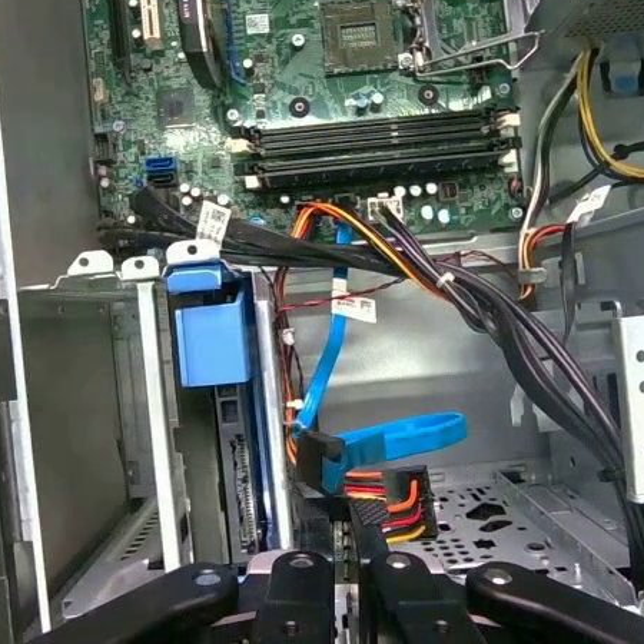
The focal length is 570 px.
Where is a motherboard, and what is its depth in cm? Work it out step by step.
Pixel: (264, 86)
Edge pixels: (92, 96), (514, 96)
Size in the image = 514 - 92 = 422 px
Physical size ≈ 24.4 cm
Distance from the camera = focal length · physical size / size in the image = 570 · 24.4 / 422 = 33.0 cm
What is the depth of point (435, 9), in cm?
32.7
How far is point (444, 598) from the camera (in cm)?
10.0
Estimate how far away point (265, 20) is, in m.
0.33
